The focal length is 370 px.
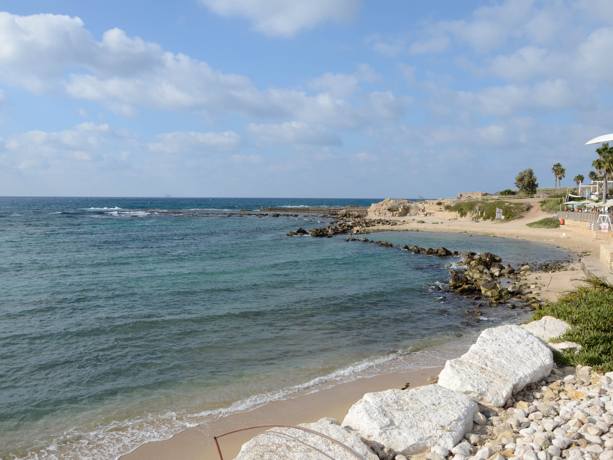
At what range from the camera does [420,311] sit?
585 inches

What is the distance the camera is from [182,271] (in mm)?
22494

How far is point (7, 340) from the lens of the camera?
1142 centimetres

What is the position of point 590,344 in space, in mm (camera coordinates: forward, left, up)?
(7369, -5738, -2319)

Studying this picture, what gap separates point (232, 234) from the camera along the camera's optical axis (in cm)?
4605

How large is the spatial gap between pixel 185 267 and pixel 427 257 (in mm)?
18102

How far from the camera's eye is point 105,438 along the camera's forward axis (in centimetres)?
678

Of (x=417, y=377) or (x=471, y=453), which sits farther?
(x=417, y=377)

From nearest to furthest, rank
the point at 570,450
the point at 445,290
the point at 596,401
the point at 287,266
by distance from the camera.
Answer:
the point at 570,450, the point at 596,401, the point at 445,290, the point at 287,266

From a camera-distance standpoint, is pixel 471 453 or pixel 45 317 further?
pixel 45 317

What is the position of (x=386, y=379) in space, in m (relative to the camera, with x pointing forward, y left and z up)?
(8.80, -1.94, -3.60)

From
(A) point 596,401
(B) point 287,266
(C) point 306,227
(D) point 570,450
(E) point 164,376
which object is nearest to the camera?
(D) point 570,450

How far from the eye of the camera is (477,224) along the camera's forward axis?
49685mm

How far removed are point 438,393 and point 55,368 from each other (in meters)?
9.46

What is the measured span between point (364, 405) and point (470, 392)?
6.21 feet

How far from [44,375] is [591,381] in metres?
12.0

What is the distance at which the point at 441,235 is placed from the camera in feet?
142

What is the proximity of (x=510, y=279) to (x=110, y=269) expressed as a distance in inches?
934

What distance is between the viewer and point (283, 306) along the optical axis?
15.3 m

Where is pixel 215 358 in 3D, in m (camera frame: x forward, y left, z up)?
(10.16, 2.53, -3.57)

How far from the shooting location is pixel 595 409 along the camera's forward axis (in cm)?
544

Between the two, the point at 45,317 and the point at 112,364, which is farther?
the point at 45,317

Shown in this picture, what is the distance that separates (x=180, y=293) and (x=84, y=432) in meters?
10.3
